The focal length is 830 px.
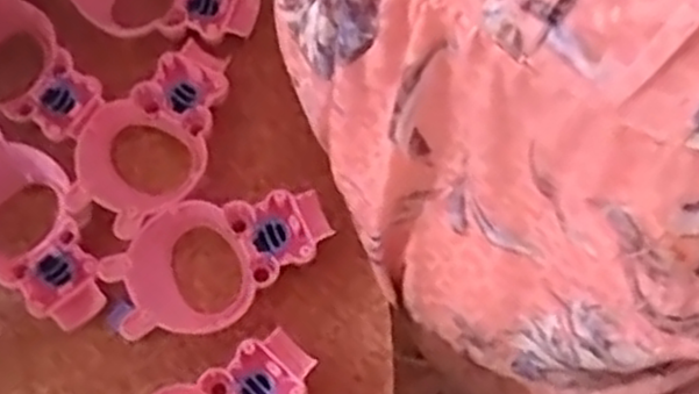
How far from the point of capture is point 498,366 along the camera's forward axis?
1.285 feet

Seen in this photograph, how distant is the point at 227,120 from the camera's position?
0.418 meters

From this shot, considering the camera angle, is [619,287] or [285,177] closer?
[619,287]

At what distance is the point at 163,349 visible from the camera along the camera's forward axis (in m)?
0.385

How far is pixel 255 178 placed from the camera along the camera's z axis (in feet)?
1.341

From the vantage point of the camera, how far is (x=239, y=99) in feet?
1.376

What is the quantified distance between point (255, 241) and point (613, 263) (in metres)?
0.172

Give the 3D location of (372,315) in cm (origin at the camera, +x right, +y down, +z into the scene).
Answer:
(1.1, 5.6, 38.9)

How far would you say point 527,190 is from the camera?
300mm

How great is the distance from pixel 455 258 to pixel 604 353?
72 mm

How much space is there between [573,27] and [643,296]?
9.7 centimetres

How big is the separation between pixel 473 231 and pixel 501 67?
0.100m

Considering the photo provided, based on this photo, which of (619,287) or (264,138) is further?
(264,138)

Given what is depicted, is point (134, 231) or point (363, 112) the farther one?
point (134, 231)

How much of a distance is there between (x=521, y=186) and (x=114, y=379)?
20.8cm

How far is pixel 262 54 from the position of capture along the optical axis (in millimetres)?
421

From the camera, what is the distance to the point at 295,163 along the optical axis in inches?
16.09

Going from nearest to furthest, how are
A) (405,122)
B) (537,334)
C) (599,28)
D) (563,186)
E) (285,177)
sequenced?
(599,28)
(563,186)
(405,122)
(537,334)
(285,177)

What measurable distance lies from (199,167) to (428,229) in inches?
4.50

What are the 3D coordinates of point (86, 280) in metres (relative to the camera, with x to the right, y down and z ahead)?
(-0.120, 0.038, 0.373)

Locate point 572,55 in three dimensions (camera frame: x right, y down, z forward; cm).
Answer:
(6.3, -4.0, 23.7)

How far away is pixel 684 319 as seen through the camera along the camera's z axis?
10.60 inches

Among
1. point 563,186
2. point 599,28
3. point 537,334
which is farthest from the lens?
point 537,334
